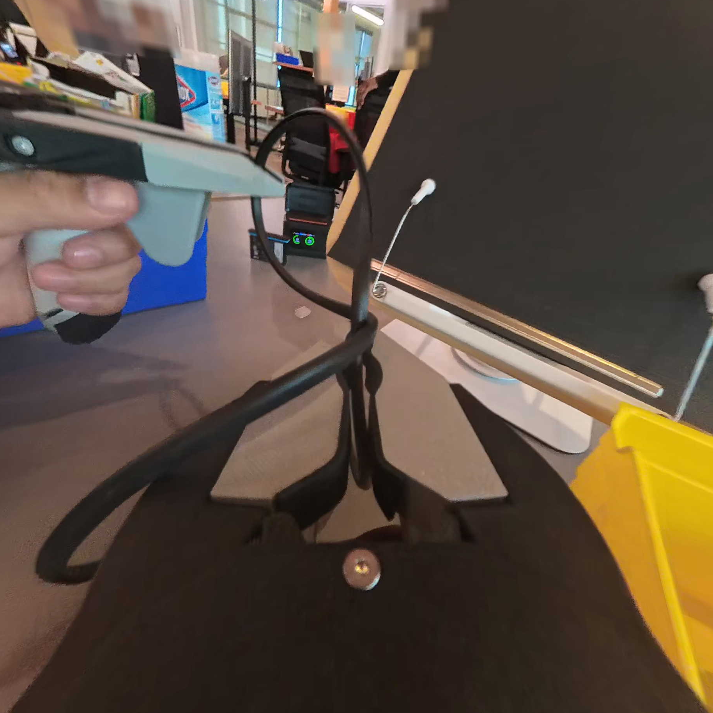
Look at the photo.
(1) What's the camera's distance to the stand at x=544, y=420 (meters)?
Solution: 0.293m.
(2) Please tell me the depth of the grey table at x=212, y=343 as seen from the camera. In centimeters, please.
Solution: 30.0cm.
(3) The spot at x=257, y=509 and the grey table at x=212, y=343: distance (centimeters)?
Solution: 26.8cm.
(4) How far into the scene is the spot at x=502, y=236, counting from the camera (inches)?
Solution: 8.8in.
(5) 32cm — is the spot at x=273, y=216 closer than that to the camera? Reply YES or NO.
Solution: NO.
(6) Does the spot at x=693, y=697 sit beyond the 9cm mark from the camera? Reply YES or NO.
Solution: NO.
